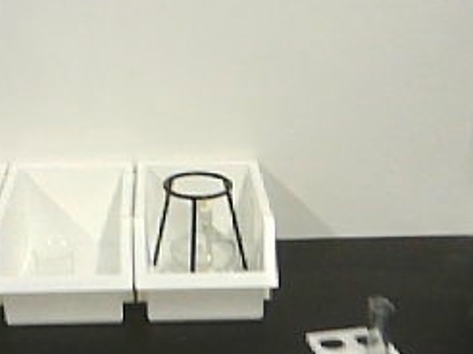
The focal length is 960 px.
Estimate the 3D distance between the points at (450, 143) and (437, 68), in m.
0.10
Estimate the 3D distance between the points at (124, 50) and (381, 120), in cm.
32.5
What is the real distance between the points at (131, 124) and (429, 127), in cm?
36.7
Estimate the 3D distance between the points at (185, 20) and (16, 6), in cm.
19.6
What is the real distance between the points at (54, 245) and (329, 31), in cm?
42.7
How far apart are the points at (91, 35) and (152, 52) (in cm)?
7.5
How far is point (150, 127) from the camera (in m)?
1.17
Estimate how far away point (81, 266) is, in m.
1.20
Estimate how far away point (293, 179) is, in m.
1.21
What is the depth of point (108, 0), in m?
1.11
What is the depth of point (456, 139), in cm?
119.6
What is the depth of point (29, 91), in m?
1.15
